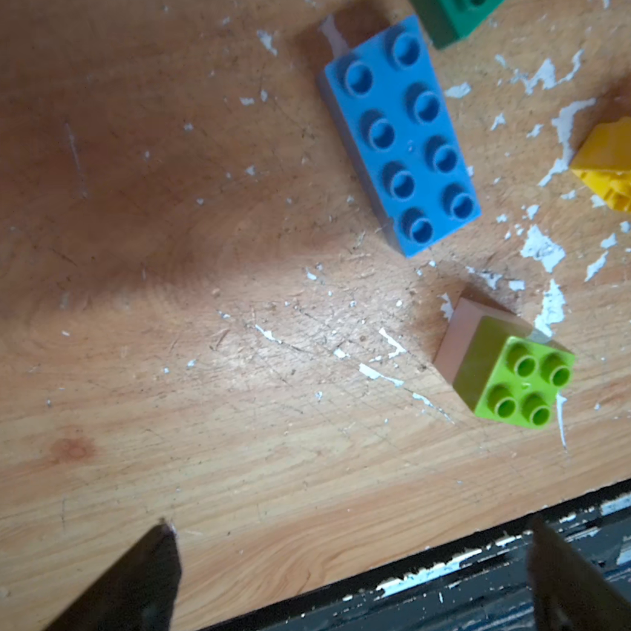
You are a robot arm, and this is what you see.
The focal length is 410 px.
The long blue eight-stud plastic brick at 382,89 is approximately 34 millimetres in width.
